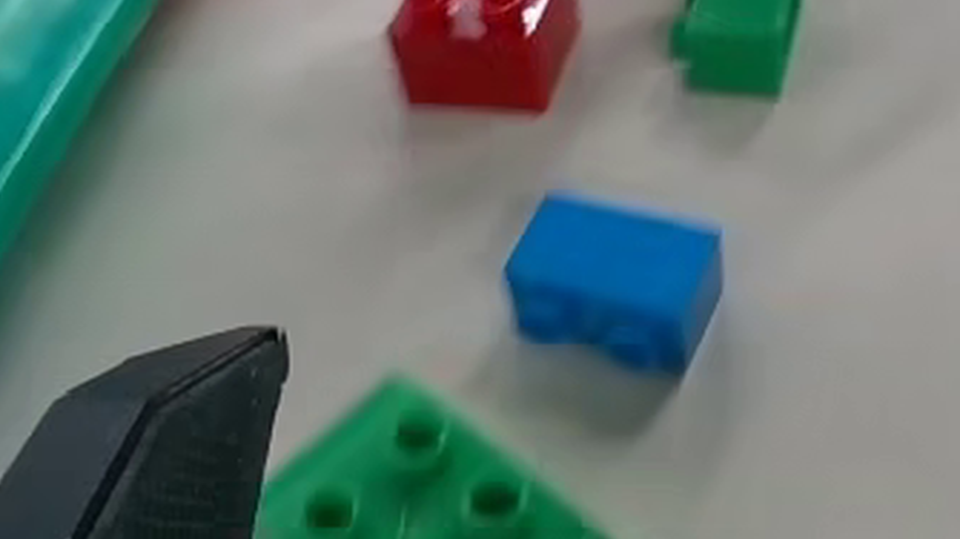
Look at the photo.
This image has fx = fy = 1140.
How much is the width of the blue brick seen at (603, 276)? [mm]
24 millimeters.

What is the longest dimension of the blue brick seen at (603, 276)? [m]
0.035 meters.

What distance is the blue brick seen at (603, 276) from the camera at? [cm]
18.5 centimeters.

